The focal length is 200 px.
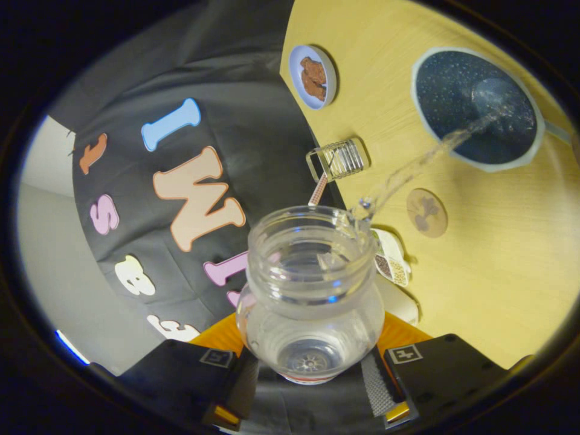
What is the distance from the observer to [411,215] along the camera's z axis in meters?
0.278

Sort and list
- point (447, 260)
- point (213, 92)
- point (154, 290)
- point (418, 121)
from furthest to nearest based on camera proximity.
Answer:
point (154, 290) → point (213, 92) → point (447, 260) → point (418, 121)

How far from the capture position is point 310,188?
2.293 feet

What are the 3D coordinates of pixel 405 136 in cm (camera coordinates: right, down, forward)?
(14.8, -12.5, 20.9)

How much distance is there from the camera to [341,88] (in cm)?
28.3

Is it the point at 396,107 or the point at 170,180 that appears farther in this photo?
the point at 170,180

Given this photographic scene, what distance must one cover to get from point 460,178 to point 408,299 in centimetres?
32.7

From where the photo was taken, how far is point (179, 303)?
733 millimetres

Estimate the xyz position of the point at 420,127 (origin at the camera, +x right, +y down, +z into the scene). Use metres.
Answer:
(0.149, -0.126, 0.172)

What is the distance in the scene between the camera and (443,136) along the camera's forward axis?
7.8 cm

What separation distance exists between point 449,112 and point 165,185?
84.9cm

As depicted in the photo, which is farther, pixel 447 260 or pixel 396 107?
pixel 447 260

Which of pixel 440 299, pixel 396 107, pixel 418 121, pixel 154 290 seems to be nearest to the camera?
pixel 418 121

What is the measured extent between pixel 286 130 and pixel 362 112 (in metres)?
0.437

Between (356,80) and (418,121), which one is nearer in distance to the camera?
(418,121)

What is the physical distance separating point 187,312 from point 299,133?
99.8 centimetres

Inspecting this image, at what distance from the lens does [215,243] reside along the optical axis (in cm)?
70.7

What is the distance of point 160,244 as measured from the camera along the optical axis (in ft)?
2.277

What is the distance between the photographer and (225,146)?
665 mm

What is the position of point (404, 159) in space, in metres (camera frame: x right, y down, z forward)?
(0.159, -0.097, 0.237)

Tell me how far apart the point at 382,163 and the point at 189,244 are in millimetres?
717

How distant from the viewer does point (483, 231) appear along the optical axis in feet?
0.447

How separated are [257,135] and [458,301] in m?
0.780
